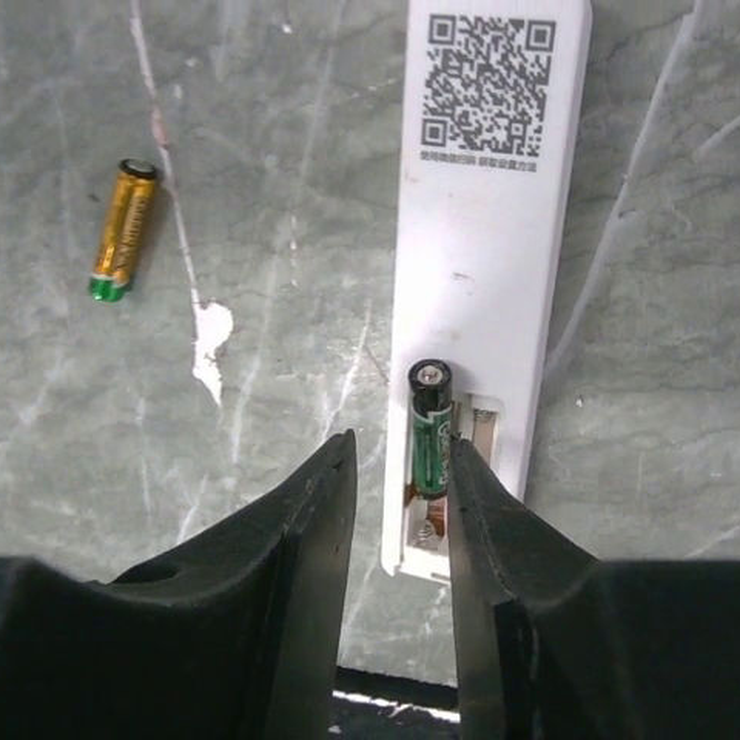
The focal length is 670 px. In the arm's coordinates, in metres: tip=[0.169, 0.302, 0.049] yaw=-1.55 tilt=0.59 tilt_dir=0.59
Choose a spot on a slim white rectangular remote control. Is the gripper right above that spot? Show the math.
Slim white rectangular remote control: pixel (486, 232)
Going straight down, the gripper lands at: (417, 428)
Offset right in the picture ≈ 0.014 m
Offset up in the picture ≈ 0.046 m
Picture right, in the arm's axes = (cos(yaw), sin(yaw)) = (cos(-1.55), sin(-1.55)) = (0.021, -1.000)
Picture up, in the arm's axes = (-sin(yaw), cos(yaw)) = (1.000, 0.021)
Move = offset right × picture right + offset up × picture up = 0.014 × (0.021, -1.000) + 0.046 × (1.000, 0.021) = (0.046, -0.013) m
Target = tip + move = (0.169, 0.302) + (0.046, -0.013) = (0.215, 0.289) m
Distance to move = √(0.046² + (-0.013)²) = 0.048 m
Lined up (within 0.02 m)? 0.048 ≥ 0.02, so no
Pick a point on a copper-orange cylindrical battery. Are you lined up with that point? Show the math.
Copper-orange cylindrical battery: pixel (124, 230)
Going straight down, the gripper lands at: (417, 428)
Offset right in the picture ≈ -0.094 m
Offset up in the picture ≈ 0.038 m
Picture right, in the arm's axes = (cos(yaw), sin(yaw)) = (cos(-1.55), sin(-1.55)) = (0.021, -1.000)
Picture up, in the arm's axes = (-sin(yaw), cos(yaw)) = (1.000, 0.021)
Move = offset right × picture right + offset up × picture up = -0.094 × (0.021, -1.000) + 0.038 × (1.000, 0.021) = (0.036, 0.095) m
Target = tip + move = (0.169, 0.302) + (0.036, 0.095) = (0.205, 0.397) m
Distance to move = √(0.036² + 0.095²) = 0.102 m
Lined up (within 0.02 m)? 0.102 ≥ 0.02, so no
